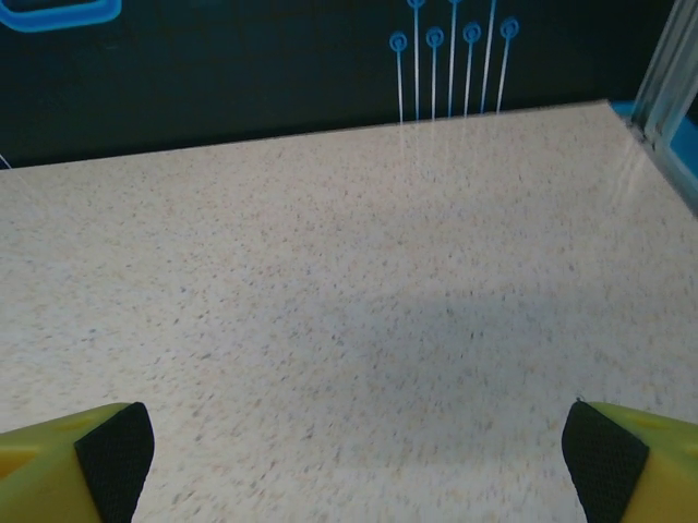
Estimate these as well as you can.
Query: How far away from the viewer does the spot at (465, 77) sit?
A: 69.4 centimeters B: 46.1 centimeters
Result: B
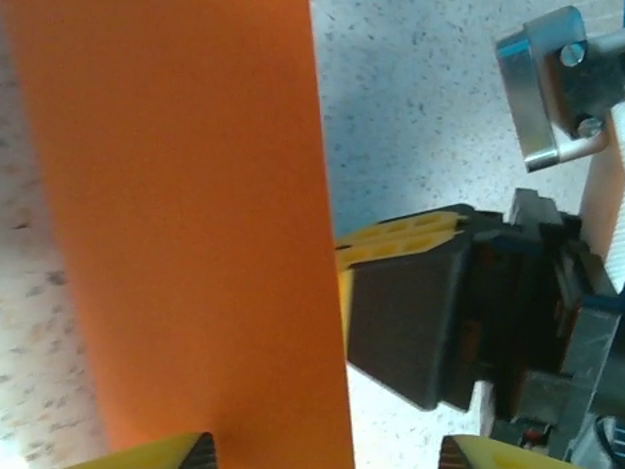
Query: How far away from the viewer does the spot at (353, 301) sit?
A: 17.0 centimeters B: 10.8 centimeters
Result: A
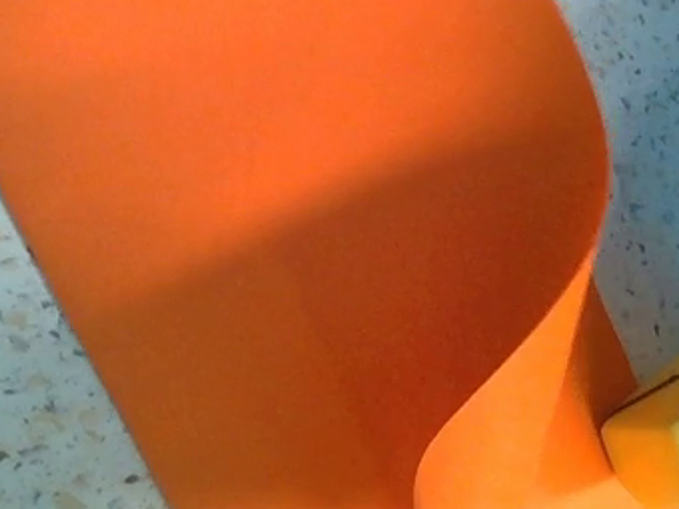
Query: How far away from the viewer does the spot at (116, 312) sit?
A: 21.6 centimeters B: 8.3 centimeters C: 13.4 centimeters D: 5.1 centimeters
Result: C
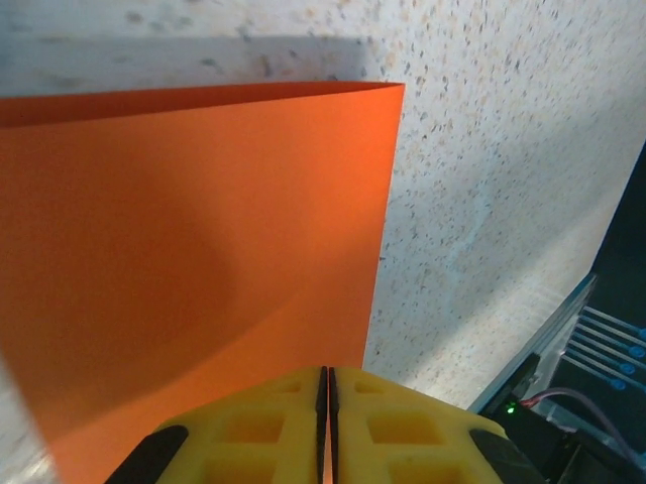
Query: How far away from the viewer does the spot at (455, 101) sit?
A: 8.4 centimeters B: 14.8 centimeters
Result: B
